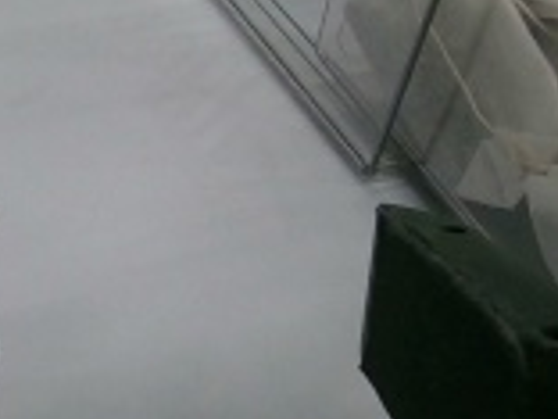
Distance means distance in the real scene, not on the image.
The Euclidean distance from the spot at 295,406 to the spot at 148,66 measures 0.101 m.
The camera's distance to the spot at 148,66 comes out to 0.200 m.
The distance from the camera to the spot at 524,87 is 0.149 m.
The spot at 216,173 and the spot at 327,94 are 0.042 m apart.
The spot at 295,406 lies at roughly 0.140 m from the camera.
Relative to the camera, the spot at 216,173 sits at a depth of 0.177 m.
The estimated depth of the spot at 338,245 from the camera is 0.169 m.
